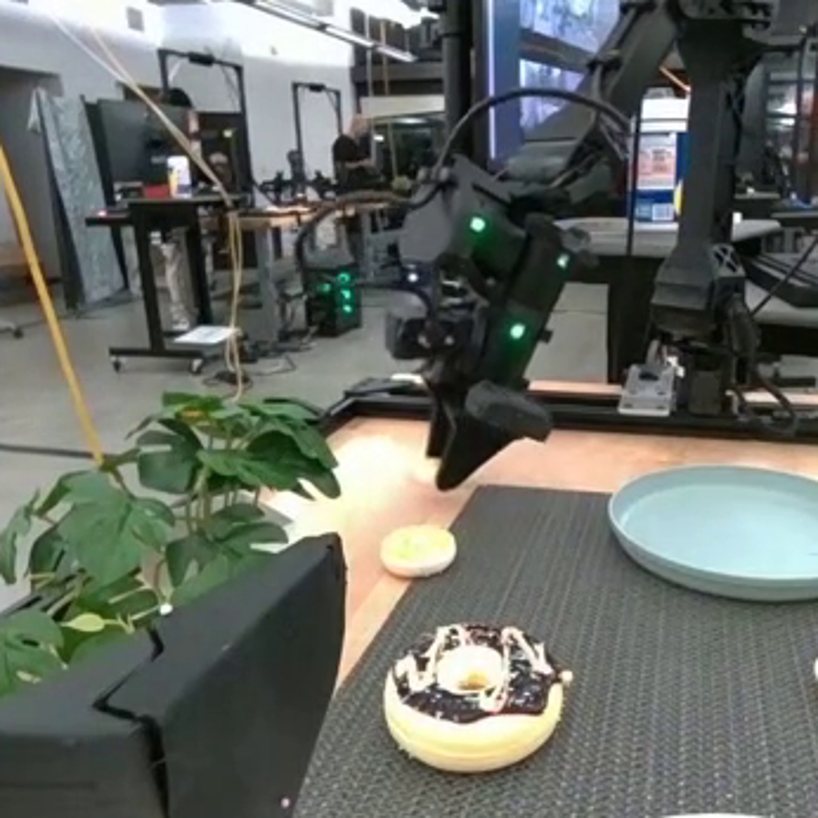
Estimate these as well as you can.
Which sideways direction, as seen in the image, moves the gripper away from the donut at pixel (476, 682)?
Right
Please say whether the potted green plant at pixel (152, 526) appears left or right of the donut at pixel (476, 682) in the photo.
Left
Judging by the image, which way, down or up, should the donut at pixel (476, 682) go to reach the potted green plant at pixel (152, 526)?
Up
